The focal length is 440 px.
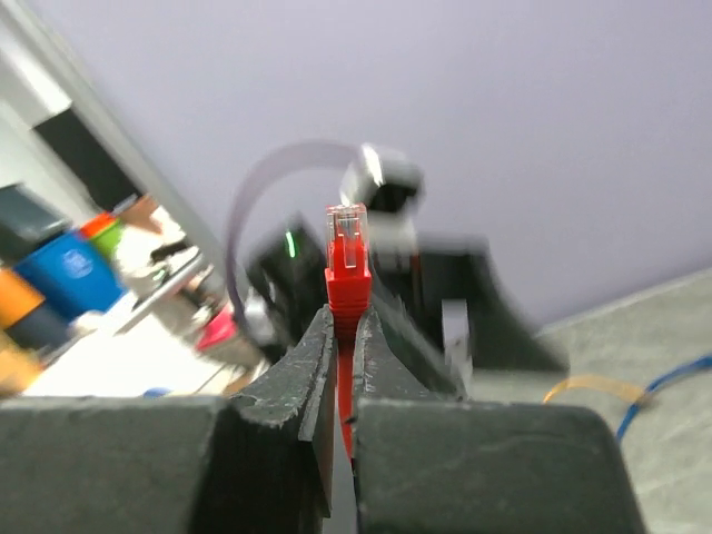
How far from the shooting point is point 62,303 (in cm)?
232.1

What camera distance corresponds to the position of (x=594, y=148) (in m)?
0.625

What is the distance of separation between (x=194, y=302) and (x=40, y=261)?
1.342 meters

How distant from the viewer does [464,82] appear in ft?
1.978

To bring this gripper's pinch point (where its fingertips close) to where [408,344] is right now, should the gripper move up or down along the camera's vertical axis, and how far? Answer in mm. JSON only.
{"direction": "down", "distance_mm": 25}

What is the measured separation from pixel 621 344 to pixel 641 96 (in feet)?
1.131

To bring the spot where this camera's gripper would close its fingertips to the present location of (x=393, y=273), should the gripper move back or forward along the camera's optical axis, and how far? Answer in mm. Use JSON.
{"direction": "forward", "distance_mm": 175}

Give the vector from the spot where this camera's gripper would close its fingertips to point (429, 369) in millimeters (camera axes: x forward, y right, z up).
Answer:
(77, 39, -36)

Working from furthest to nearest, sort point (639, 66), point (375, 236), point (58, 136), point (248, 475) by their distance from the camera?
point (58, 136)
point (639, 66)
point (375, 236)
point (248, 475)

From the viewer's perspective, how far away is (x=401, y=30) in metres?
0.581

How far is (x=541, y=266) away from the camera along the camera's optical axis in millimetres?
726

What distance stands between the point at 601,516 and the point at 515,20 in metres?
0.651

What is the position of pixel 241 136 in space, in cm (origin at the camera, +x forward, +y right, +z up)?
(67.8, -19.0, 19.9)

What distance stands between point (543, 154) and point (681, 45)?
203mm

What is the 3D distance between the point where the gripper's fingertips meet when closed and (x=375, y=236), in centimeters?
17.0

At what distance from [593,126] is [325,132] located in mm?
385

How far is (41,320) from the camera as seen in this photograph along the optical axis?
217.6 centimetres

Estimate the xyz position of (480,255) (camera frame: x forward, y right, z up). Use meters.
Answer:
(0.338, 0.089, 0.007)

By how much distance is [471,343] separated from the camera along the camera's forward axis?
32.2 centimetres

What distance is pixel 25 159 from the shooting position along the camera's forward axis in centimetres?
271.5

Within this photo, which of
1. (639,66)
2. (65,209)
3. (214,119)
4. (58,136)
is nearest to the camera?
(639,66)

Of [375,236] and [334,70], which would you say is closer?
[375,236]

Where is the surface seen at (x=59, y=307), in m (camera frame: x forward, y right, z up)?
(2.331, -1.640, -0.232)

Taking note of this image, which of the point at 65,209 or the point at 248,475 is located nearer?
the point at 248,475

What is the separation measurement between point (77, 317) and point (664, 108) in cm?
269.5

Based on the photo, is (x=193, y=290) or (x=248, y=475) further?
(x=193, y=290)

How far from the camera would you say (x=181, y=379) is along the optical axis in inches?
84.93
